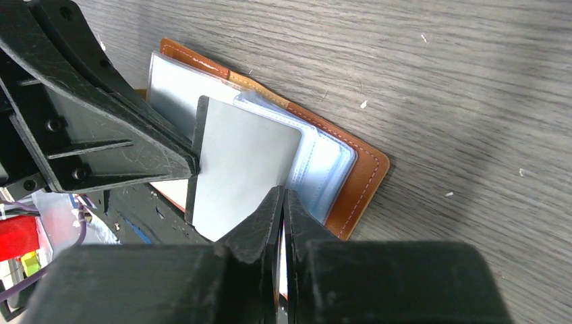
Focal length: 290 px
Prompt: Relative to the gripper, how far over to the left or right is the card holder located at column 368, row 172 (cm)? Roughly is fine. Don't use digits.
Response: Right: four centimetres.

Prompt: Camera-to-card holder located at column 368, row 172 range (cm)? Roughly is fine. Don't use digits.
Response: Thirteen centimetres.

